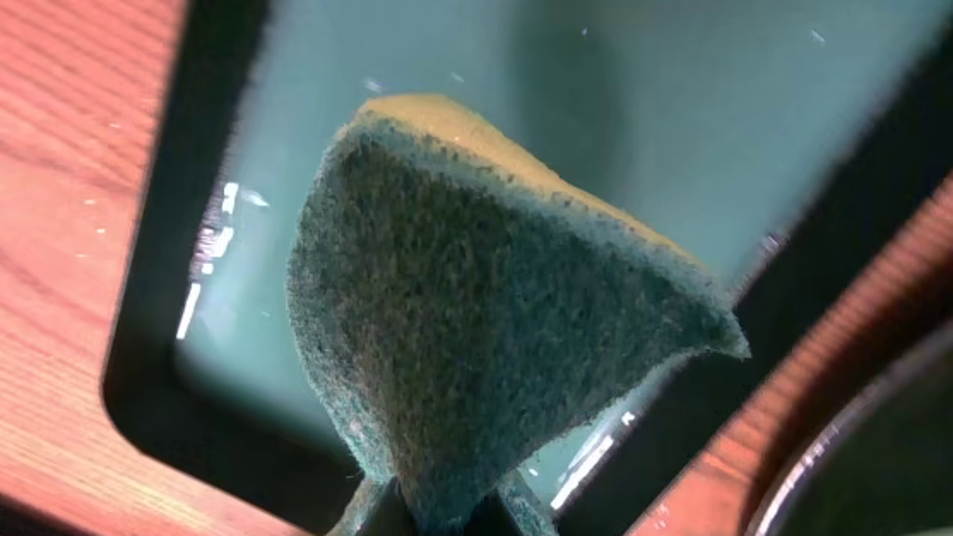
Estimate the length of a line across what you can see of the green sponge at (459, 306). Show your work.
Actual size: about 5.2 cm
Edges: (319, 176), (582, 421)
Apparent size = sqrt((582 - 319)^2 + (421 - 176)^2) = 359 px
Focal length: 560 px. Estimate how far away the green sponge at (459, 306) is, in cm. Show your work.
Depth = focal length * actual size / apparent size = 560 * 5.2 / 359 = 8.1 cm
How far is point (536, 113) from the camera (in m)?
0.176
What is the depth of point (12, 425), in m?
0.273
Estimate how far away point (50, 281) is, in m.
0.234
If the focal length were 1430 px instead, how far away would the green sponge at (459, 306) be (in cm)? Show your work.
Depth = focal length * actual size / apparent size = 1430 * 5.2 / 359 = 20.7 cm
